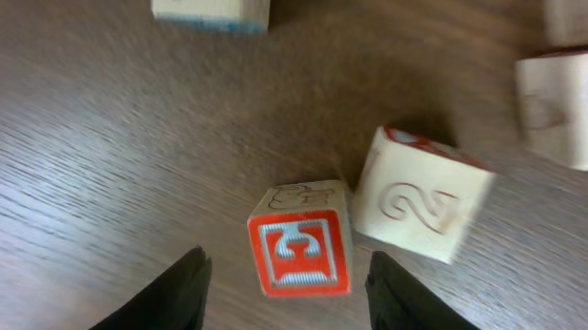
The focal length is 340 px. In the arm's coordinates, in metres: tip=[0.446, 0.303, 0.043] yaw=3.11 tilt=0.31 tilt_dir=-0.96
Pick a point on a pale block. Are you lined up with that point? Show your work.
Pale block: at (570, 81)
Spot straight below the gripper: (294, 244)
Offset right in the image ≈ 0.070 m
Offset up in the image ≈ 0.051 m
Image right, in the arm's axes = (cos(yaw), sin(yaw)) = (cos(3.11), sin(3.11)) = (-1.000, 0.032)
Image up, in the arm's axes = (-sin(yaw), cos(yaw)) = (-0.032, -1.000)
Move = offset right × image right + offset up × image up = 0.070 × (-1.000, 0.032) + 0.051 × (-0.032, -1.000) = (-0.072, -0.049) m
New position = tip + move = (0.446, 0.303) + (-0.072, -0.049) = (0.374, 0.254) m
Length of the move = √((-0.072)² + (-0.049)²) = 0.087 m
Lined up (within 0.02 m)? 0.087 ≥ 0.02, so no
